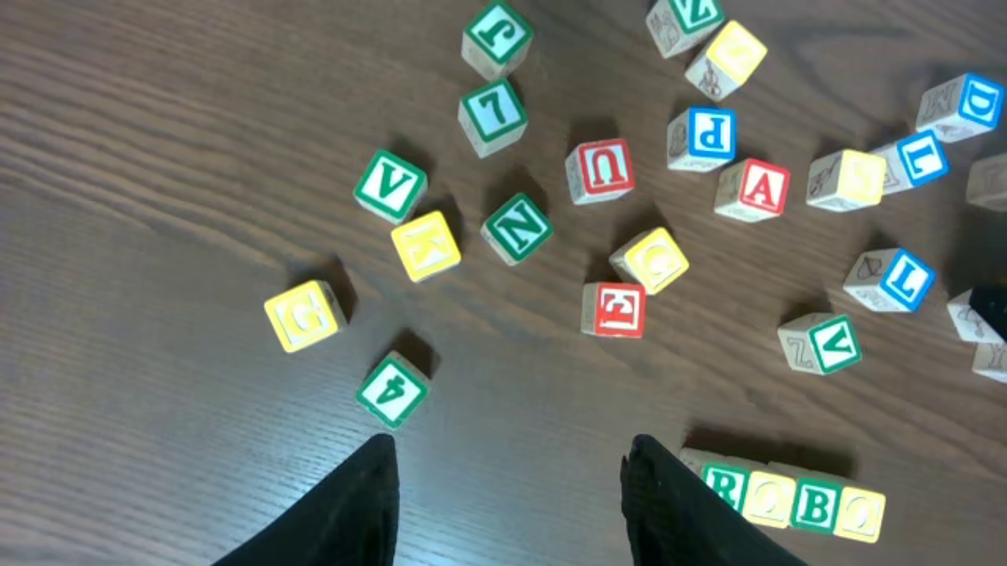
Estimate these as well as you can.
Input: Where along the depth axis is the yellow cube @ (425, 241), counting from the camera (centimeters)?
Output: About 27.9 centimeters.
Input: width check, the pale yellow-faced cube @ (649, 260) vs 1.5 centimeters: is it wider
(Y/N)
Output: Y
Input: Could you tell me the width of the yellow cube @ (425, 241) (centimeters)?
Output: The yellow cube @ (425, 241): about 2.9 centimeters.
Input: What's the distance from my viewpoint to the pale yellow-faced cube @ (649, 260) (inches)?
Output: About 11.6 inches from the camera.
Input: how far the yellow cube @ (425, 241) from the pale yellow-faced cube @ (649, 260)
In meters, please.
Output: ~0.127 meters
